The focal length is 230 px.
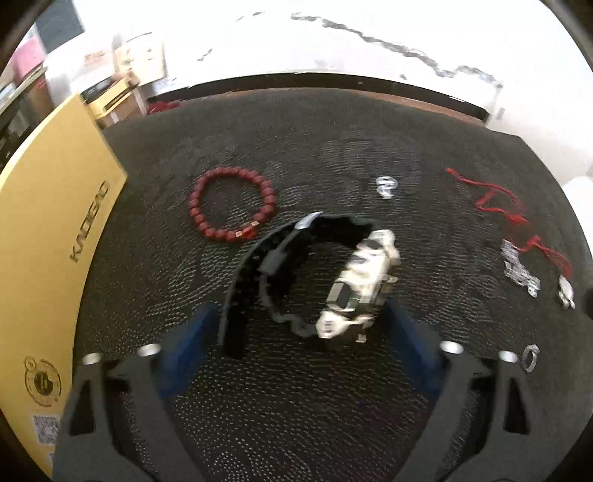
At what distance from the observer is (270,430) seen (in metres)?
0.085

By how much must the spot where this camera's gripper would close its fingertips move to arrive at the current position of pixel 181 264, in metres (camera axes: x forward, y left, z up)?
(0.001, 0.074, 0.020)

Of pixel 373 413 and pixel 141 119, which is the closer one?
pixel 373 413

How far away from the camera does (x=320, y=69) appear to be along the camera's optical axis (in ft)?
3.499

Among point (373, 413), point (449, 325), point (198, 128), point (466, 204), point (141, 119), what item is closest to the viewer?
point (373, 413)

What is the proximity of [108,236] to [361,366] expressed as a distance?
210 millimetres

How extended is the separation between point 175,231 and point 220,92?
1468mm

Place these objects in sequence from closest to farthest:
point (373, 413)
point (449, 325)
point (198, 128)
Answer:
point (373, 413) < point (449, 325) < point (198, 128)

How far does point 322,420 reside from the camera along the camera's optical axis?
0.286ft

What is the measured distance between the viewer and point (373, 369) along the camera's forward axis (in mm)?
100

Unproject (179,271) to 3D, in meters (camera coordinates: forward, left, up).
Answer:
(0.129, 0.075, -0.019)

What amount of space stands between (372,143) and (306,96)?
114 mm

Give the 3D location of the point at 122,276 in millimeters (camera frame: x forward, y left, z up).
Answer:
(127, 126, -26)

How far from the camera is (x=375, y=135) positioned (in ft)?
0.637

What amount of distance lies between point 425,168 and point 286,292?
0.160m

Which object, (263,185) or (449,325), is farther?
(263,185)

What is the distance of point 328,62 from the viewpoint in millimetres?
1024

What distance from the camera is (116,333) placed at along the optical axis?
0.350 ft

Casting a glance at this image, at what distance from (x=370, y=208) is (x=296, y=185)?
0.055 metres

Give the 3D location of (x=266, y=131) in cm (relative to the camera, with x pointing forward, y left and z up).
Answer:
(19.8, 2.9, 10.4)

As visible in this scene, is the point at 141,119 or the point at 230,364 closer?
the point at 230,364

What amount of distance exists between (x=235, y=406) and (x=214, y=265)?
0.083 m

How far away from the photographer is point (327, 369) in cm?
10.1

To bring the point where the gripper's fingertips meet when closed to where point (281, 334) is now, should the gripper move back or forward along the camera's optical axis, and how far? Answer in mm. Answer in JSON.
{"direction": "back", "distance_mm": 19}

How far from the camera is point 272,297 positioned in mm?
97

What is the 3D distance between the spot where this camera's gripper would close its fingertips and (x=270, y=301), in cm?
4.1

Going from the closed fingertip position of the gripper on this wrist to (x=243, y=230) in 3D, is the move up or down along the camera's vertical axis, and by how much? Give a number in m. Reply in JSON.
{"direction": "up", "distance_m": 0.041}
